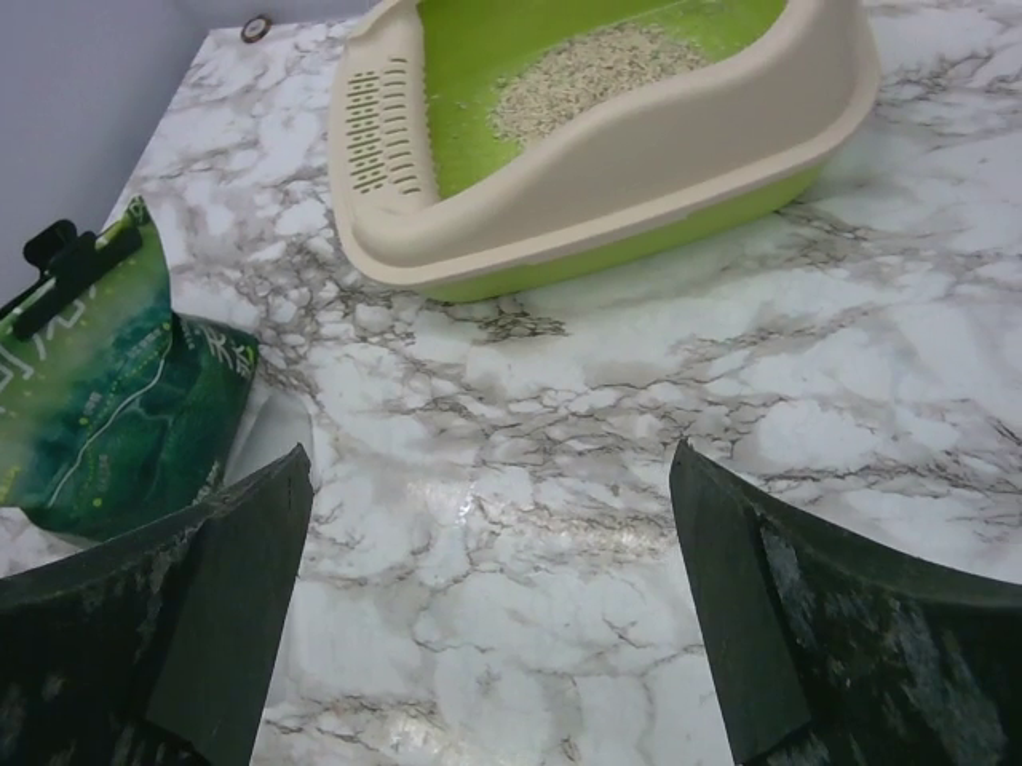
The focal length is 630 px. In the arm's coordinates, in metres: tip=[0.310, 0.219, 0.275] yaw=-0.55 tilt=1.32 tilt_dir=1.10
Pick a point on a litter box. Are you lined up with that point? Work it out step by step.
Litter box: at (452, 214)
Where the gripper would land if lowered vertically: (641, 591)
Error right in the picture ≈ -0.078 m
Error up in the picture ≈ 0.210 m
Picture right, in the arm's axes = (cos(yaw), sin(yaw)) = (cos(-0.55), sin(-0.55)) = (0.853, -0.523)
Picture up, in the arm's axes = (-sin(yaw), cos(yaw)) = (0.523, 0.853)
Move = error right × picture right + error up × picture up = -0.078 × (0.853, -0.523) + 0.210 × (0.523, 0.853) = (0.043, 0.220) m
New position = tip + move = (0.310, 0.219) + (0.043, 0.220) = (0.353, 0.439) m
Distance to move = √(0.043² + 0.220²) = 0.224 m
Lined up (within 0.02 m)? 0.224 ≥ 0.02, so no
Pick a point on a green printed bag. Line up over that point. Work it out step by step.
Green printed bag: at (122, 398)
Where the gripper would land if lowered vertically: (641, 591)
Error right in the picture ≈ -0.309 m
Error up in the picture ≈ 0.121 m
Picture right, in the arm's axes = (cos(yaw), sin(yaw)) = (cos(-0.55), sin(-0.55)) = (0.853, -0.523)
Picture up, in the arm's axes = (-sin(yaw), cos(yaw)) = (0.523, 0.853)
Move = error right × picture right + error up × picture up = -0.309 × (0.853, -0.523) + 0.121 × (0.523, 0.853) = (-0.200, 0.265) m
New position = tip + move = (0.310, 0.219) + (-0.200, 0.265) = (0.110, 0.484) m
Distance to move = √((-0.200)² + 0.265²) = 0.332 m
Lined up already (within 0.02 m)? 0.332 ≥ 0.02, so no
